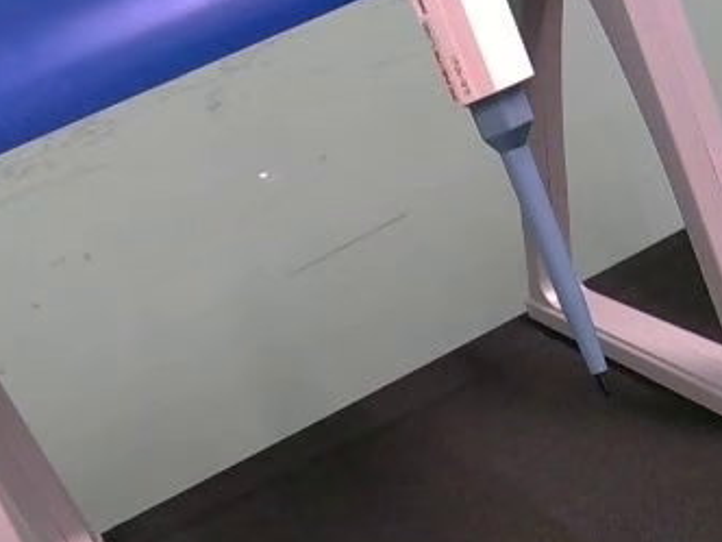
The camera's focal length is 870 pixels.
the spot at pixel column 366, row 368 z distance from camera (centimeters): 76.4
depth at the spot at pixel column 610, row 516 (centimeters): 32.4
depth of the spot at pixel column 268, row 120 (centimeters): 66.9
